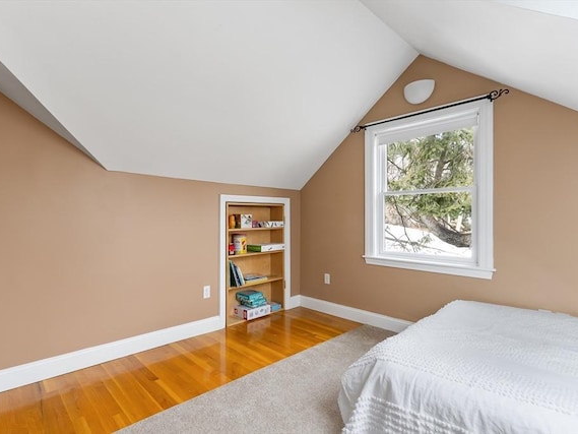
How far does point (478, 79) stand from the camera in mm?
2324

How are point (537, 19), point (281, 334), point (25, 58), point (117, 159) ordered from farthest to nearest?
1. point (281, 334)
2. point (117, 159)
3. point (25, 58)
4. point (537, 19)

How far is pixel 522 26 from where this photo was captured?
4.47 ft

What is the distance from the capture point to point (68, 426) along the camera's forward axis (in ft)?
5.19

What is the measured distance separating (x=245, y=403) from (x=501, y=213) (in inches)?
87.6

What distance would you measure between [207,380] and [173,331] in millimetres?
808

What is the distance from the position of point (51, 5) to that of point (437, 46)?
2.36 m

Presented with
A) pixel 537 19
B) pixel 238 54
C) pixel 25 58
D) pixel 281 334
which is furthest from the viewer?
pixel 281 334

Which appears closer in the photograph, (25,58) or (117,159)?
(25,58)

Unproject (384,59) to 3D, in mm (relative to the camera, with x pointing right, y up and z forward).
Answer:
(811, 1334, 2502)

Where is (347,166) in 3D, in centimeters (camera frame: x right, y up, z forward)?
(64, 55, 322)

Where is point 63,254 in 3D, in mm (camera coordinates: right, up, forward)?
(-1581, -263, 2120)

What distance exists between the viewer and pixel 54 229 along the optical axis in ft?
6.83

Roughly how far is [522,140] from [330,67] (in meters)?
1.52

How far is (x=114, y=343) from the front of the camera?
2334 mm

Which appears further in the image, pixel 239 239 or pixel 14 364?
pixel 239 239

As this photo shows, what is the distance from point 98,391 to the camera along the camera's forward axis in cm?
188

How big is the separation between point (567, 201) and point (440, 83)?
1.32m

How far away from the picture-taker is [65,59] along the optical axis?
1.59m

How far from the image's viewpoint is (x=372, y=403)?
1.31m

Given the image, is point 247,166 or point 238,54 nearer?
point 238,54

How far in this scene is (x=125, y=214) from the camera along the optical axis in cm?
241

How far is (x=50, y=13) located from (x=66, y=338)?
1992 mm
